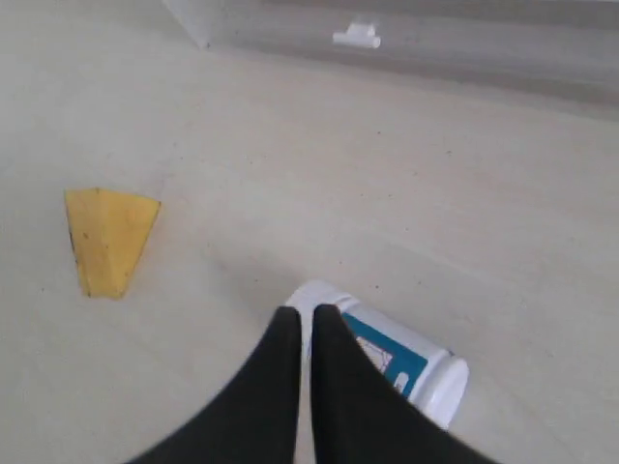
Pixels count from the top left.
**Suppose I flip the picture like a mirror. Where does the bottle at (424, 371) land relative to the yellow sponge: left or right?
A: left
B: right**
A

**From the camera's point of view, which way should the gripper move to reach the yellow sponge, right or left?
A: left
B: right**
A

